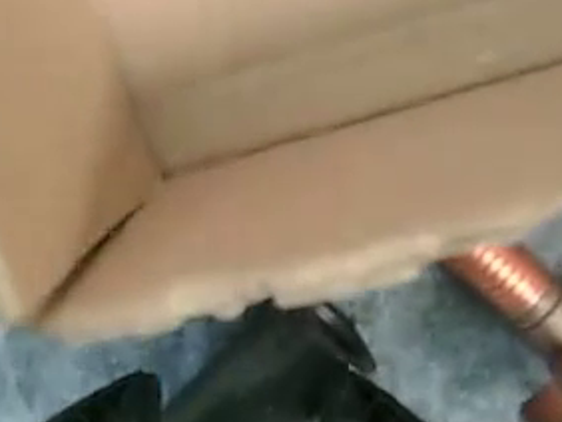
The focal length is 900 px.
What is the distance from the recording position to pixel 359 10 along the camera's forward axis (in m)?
0.122

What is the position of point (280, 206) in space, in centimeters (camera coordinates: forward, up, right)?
(9.8, 0.1, 0.0)

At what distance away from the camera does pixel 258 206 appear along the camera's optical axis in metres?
0.100

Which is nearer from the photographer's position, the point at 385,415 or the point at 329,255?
the point at 329,255

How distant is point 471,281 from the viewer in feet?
0.417

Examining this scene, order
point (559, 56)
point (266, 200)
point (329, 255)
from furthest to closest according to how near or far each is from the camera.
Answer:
point (559, 56) → point (266, 200) → point (329, 255)

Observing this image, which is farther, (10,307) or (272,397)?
(272,397)

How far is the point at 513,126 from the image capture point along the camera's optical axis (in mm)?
101

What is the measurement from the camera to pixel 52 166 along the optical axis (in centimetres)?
9.6

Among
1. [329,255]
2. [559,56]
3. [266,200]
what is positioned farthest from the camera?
[559,56]

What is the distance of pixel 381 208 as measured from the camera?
8.8 cm

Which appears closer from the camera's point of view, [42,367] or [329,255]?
[329,255]

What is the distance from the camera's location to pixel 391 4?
0.400 feet

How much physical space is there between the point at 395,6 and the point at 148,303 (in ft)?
0.199

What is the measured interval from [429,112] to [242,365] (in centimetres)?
4.3

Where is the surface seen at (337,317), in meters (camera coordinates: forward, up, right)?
(0.132, -0.016, 0.008)

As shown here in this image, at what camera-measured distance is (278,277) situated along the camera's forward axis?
0.079 metres

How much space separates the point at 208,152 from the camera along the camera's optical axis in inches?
5.04

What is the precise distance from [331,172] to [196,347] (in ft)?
0.152

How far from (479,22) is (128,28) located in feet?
0.156

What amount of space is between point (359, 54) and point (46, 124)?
0.153ft

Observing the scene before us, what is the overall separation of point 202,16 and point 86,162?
0.030 meters

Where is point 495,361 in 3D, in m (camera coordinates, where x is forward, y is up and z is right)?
(0.136, -0.023, 0.032)
